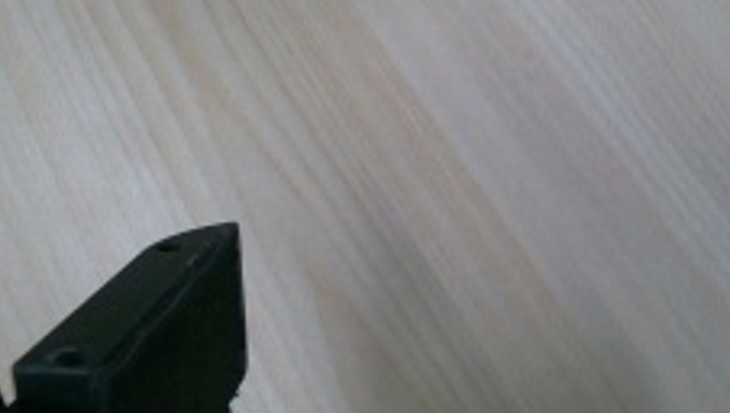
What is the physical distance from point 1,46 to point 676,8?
6.15 inches

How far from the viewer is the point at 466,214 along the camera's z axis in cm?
14.5

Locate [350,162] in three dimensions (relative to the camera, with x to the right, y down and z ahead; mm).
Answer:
(-3, -9, 152)

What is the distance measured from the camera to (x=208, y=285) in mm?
88

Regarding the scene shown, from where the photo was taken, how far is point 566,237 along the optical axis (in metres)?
0.14

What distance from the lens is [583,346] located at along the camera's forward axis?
13.5 cm

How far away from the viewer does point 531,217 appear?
143mm

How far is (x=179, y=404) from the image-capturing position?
8.1 cm

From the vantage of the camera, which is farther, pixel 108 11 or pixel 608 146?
pixel 108 11

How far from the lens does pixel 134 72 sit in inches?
6.57

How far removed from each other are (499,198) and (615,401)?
4.7 centimetres

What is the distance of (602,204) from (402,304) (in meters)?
0.05

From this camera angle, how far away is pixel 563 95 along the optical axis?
0.486ft

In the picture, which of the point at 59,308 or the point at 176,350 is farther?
the point at 59,308

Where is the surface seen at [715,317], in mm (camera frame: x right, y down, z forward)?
(69, 22, 132)

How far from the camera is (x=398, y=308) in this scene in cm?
14.3

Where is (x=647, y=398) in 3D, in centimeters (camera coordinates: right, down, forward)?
(5.5, 3.7, 13.0)

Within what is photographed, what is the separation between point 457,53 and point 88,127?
85 mm

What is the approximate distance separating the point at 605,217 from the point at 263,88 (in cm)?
8.0

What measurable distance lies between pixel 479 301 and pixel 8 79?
4.75 inches

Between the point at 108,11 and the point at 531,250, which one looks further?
the point at 108,11

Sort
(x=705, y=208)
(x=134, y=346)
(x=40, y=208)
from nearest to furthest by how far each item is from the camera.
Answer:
(x=134, y=346)
(x=705, y=208)
(x=40, y=208)

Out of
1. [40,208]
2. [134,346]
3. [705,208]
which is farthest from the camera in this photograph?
[40,208]
